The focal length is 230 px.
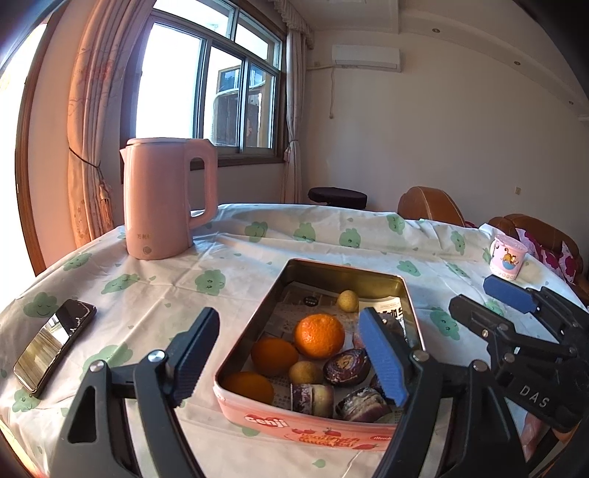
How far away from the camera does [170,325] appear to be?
21.2 cm

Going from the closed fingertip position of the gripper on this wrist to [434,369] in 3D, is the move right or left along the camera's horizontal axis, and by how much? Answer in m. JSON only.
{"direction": "right", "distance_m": 0.052}

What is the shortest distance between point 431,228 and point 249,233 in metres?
0.409

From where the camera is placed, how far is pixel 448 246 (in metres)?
0.422

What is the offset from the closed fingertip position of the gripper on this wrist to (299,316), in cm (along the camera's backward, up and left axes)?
(-11.8, -3.9, -1.3)

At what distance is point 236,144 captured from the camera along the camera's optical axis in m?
1.709

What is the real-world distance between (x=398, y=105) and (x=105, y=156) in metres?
2.614

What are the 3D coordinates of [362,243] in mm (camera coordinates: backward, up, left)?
(-434, 15, -149)

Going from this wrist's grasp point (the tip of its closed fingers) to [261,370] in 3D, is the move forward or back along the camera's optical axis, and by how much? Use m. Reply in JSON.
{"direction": "forward", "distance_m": 0.032}

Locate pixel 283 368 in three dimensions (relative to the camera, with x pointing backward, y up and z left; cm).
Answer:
(-16.4, -9.4, 0.4)

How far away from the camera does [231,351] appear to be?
0.467ft

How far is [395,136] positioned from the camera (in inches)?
79.43

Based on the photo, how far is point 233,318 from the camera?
24.0 centimetres

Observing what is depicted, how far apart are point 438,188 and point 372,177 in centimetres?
78.2

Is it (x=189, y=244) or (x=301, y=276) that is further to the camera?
(x=189, y=244)

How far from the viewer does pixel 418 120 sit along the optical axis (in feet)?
6.039

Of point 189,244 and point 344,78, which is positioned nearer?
point 189,244

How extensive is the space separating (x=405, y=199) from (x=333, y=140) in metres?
1.096

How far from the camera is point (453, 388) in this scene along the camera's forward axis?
0.171ft

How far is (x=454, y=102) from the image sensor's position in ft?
5.085

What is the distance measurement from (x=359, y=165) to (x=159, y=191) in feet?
7.838

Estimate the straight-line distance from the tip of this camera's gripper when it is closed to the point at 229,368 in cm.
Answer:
6.5

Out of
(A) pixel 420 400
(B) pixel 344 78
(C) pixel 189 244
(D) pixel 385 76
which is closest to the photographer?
(A) pixel 420 400

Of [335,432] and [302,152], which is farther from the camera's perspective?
[302,152]

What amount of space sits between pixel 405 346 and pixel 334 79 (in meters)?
2.841

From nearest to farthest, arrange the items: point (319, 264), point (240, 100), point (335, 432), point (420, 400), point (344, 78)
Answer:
point (420, 400) → point (335, 432) → point (319, 264) → point (240, 100) → point (344, 78)

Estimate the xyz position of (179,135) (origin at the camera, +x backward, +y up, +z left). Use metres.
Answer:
(-1.157, 0.730, 0.684)
